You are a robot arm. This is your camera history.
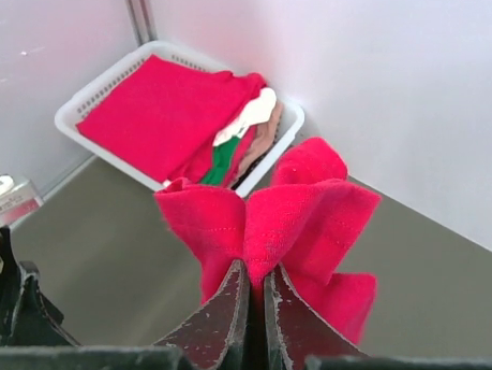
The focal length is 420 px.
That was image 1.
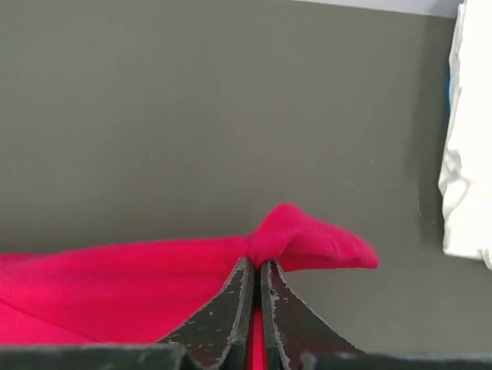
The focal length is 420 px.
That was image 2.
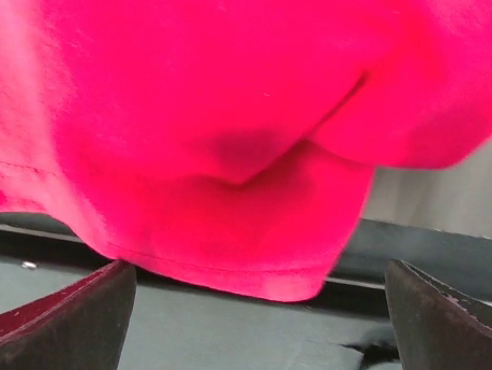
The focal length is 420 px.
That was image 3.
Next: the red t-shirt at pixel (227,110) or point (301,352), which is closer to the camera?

the red t-shirt at pixel (227,110)

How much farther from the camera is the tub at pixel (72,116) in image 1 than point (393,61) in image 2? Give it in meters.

0.354 m

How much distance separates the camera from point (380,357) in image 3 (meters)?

0.153 m

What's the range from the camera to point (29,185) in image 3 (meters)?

0.134 m

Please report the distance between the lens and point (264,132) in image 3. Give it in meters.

0.115 m

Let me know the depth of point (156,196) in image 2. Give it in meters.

0.331 m

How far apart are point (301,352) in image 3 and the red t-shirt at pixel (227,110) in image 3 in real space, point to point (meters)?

0.100 m

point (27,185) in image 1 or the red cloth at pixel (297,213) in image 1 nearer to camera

the red cloth at pixel (297,213) in image 1

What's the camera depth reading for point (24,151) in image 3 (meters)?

0.128 m

